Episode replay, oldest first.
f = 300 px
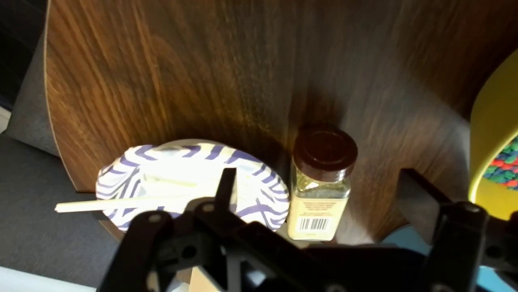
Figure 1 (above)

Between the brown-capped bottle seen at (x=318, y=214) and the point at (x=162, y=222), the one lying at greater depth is the brown-capped bottle seen at (x=318, y=214).
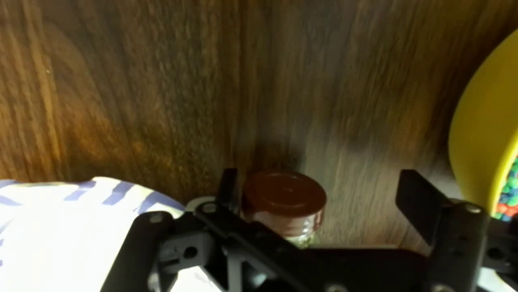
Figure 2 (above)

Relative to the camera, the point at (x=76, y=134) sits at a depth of 5.9 inches.
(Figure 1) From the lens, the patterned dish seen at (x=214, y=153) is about 7.5 inches away.
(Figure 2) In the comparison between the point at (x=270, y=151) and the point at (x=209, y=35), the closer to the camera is the point at (x=209, y=35).
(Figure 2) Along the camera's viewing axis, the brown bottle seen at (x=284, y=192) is 5.9 inches out.
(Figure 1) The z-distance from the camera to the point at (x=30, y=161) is 46.8 inches.
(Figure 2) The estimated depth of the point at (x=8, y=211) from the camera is 4.9 inches.
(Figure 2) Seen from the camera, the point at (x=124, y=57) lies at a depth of 5.4 inches.
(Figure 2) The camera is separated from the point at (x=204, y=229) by 4.3 inches.
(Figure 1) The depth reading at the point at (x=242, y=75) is 7.6 inches.
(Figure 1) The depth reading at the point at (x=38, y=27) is 49.3 inches.
